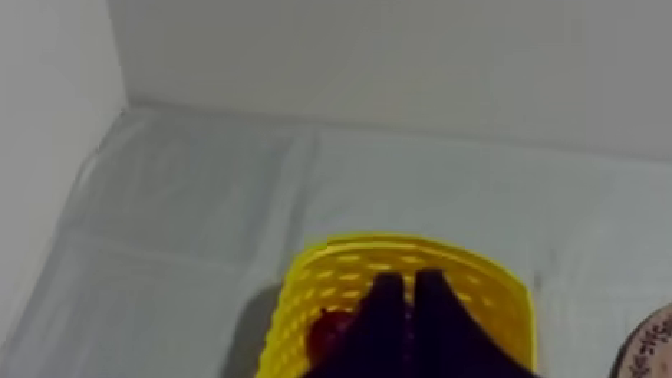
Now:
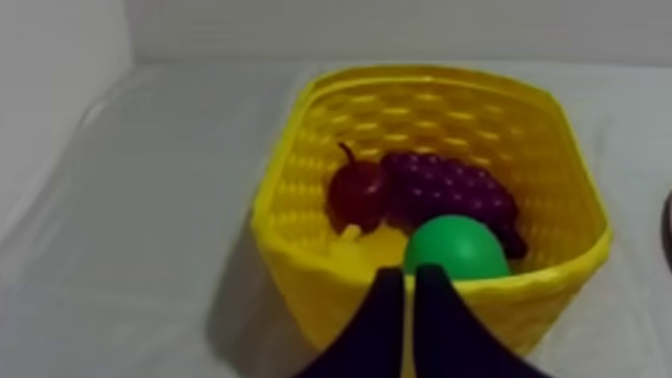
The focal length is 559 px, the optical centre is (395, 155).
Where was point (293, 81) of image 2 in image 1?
[287, 150]
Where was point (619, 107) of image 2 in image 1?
[604, 218]
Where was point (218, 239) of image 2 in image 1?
[210, 358]
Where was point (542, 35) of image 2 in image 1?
[543, 122]
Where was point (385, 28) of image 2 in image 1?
[385, 98]
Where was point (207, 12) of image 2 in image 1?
[204, 60]
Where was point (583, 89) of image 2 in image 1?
[573, 190]
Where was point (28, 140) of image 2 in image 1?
[25, 221]
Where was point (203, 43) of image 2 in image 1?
[198, 89]
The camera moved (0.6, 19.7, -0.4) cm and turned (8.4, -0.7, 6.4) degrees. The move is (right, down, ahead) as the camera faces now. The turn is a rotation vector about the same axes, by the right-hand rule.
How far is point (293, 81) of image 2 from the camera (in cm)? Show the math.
In image 1: (287, 150)
Lens distortion: small
With the camera's turn undone = (287, 150) rotated by (-8.4, 0.7, -6.4) degrees = (298, 244)
Disparity in y = 244 − 81 = 163 px
Pixels from centre = 244 − 155 = 89 px
Depth = (focal length × move down − pixels from centre × move ahead) / disparity = (559 × 19.7 − 89 × (-0.4)) / 163 = (11012.3 − (-35.6)) / 163 = 11047.9 / 163 = 67.8 cm
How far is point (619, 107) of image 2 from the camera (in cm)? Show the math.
In image 1: (604, 218)
Lens distortion: too large to triangulate
Estimated depth ≈ 62.3 cm
